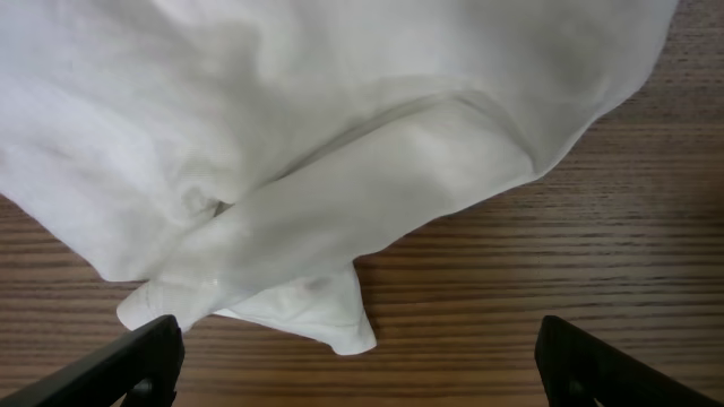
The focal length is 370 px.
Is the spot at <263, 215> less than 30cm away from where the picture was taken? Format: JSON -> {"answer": true}
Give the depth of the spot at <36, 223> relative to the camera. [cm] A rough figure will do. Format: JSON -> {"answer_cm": 15}
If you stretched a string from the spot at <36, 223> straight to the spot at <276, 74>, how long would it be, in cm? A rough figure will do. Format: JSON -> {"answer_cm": 12}
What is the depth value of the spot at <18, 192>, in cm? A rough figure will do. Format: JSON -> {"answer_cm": 13}
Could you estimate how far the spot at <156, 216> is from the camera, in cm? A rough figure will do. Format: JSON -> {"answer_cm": 14}
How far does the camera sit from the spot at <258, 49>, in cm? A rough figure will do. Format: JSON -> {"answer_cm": 11}
